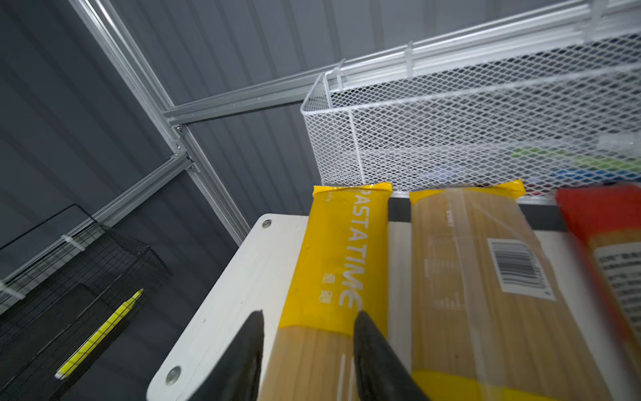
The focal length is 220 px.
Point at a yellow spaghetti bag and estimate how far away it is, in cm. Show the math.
Pixel: (339, 281)
Opposite edges: (291, 283), (386, 308)
Apparent span = sqrt((386 - 291)**2 + (308 - 283)**2) = 98 px
Physical span ~ 7.2 cm
Depth = focal length * physical span / apparent span = 220 * 7.2 / 98 = 16.2 cm
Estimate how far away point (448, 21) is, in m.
0.24
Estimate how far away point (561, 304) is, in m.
0.12
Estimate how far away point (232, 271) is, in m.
0.25
